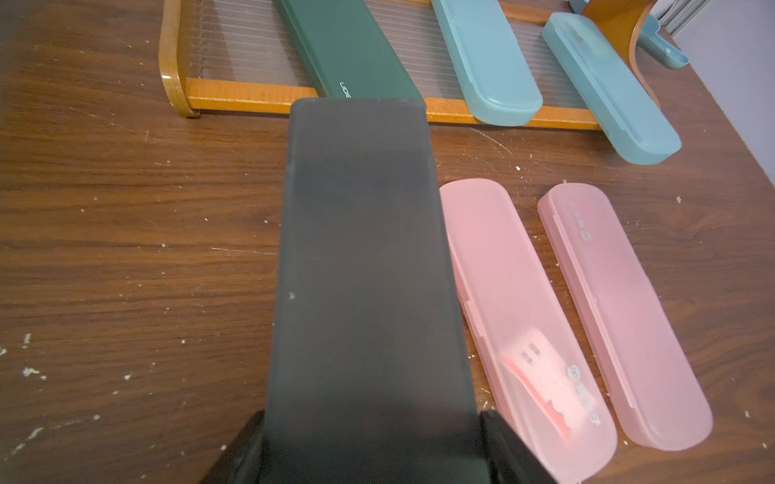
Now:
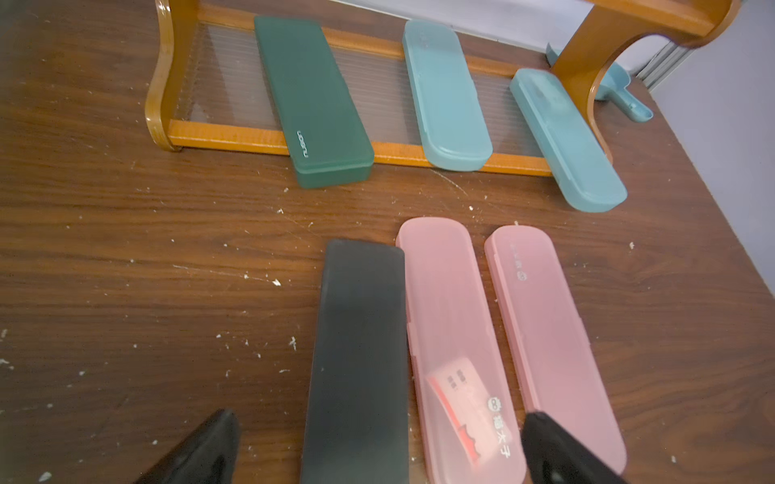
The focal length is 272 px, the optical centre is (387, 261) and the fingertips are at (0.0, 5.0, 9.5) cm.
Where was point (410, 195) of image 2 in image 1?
[454, 157]
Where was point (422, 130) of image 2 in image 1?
[465, 82]
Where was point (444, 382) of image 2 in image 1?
[518, 359]
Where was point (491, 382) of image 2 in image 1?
[566, 351]
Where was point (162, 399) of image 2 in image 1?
[223, 398]
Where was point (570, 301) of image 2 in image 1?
[636, 260]
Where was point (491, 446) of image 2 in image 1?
[580, 417]
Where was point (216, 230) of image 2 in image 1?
[252, 205]
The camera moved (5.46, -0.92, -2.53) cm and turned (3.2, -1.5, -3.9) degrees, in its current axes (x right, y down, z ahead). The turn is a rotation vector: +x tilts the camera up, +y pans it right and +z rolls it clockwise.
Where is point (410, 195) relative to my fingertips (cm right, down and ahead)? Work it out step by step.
Same point in image 1: (454, 157)
Lens distortion: small
With the camera's turn undone = (454, 157) rotated by (-3.2, 1.5, 3.9) degrees = (467, 178)
Disparity in x = 467 - 410 = 57 px
Pixels from centre = 467 - 387 = 80 px
Depth = (focal length * move right - pixels from centre * move ahead) / disparity = (272 * 5.46 - 80 * (-2.53)) / 57 = (1485.12 - (-202.4)) / 57 = 1687.52 / 57 = 29.6 cm
Right of the camera ~ 2.5 cm
Down from the camera ~ -6.7 cm
Offset = (right, down, depth) - fingertips = (2.5, -6.7, 29.6) - (0.0, 5.0, 9.5) = (2.5, -11.7, 20.1) cm
Between the fingers? no
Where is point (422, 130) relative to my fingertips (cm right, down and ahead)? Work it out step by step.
Same point in image 1: (465, 82)
Lens distortion: small
With the camera's turn undone = (465, 82) rotated by (-3.2, 1.5, 3.9) degrees = (481, 107)
Disparity in x = 481 - 422 = 59 px
Pixels from centre = 481 - 387 = 94 px
Depth = (focal length * move right - pixels from centre * move ahead) / disparity = (272 * 5.46 - 94 * (-2.53)) / 59 = (1485.12 - (-237.82)) / 59 = 1722.94 / 59 = 29.2 cm
Right of the camera ~ 3.7 cm
Down from the camera ~ -13.2 cm
Offset = (right, down, depth) - fingertips = (3.7, -13.2, 29.2) - (0.0, 5.0, 9.5) = (3.7, -18.2, 19.7) cm
Between the fingers? no
